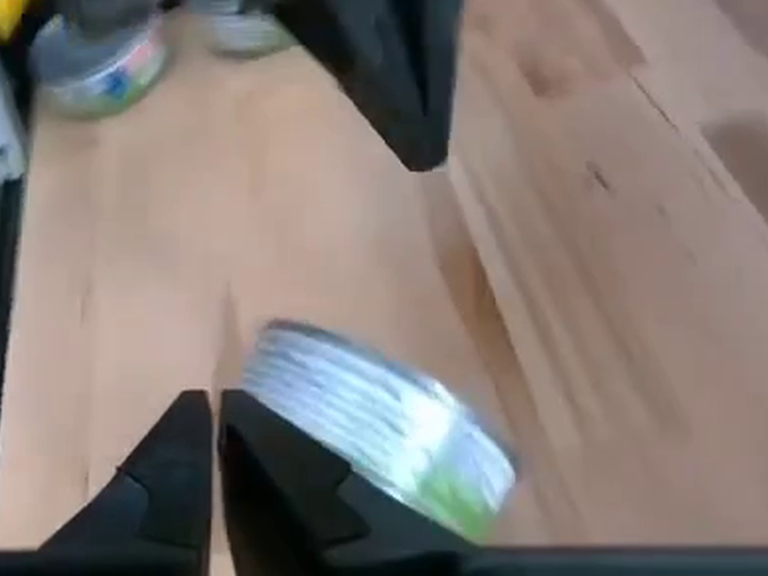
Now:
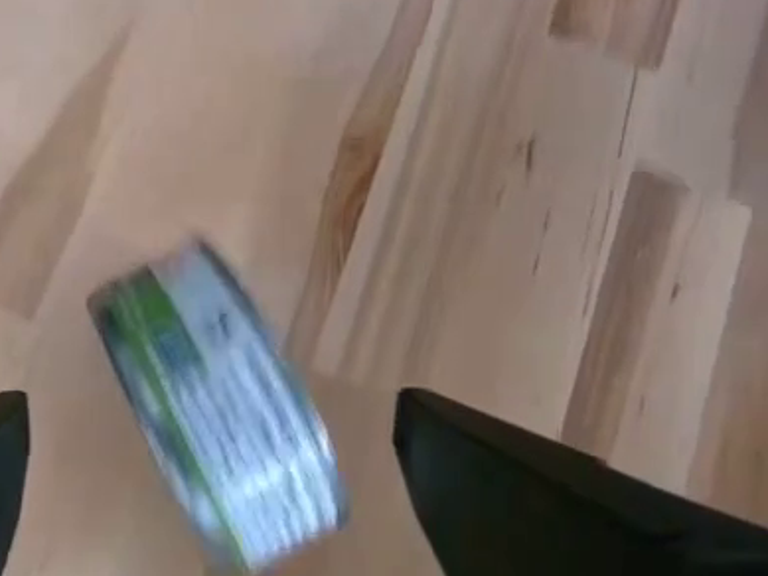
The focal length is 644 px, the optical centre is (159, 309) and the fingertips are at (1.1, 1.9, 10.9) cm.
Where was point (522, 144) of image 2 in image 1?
[588, 177]
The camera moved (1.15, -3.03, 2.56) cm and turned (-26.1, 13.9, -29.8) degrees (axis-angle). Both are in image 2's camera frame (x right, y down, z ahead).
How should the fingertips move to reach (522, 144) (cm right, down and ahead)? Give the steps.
In image 1: (588, 177)
Lens distortion: small
With the camera's turn undone = (588, 177) rotated by (26.1, -13.9, 29.8) degrees = (512, 87)
Disparity in y = 87 − 144 = -57 px
Pixels from centre = 87 − 309 = -222 px
Depth = (focal length × move down − pixels from centre × move ahead) / disparity = (644 × (-3.03) − (-222) × 2.56) / (-57) = (-1951.32 − (-568.32)) / (-57) = -1383 / (-57) = 24.3 cm
Right of the camera ≈ 13.9 cm
Down from the camera ≈ -6.3 cm
From the fingertips = (right, down, depth) − fingertips = (13.9, -6.3, 24.3) − (1.1, 1.9, 10.9) = (12.8, -8.2, 13.4) cm
If I closed now, would that point be between the fingertips? no
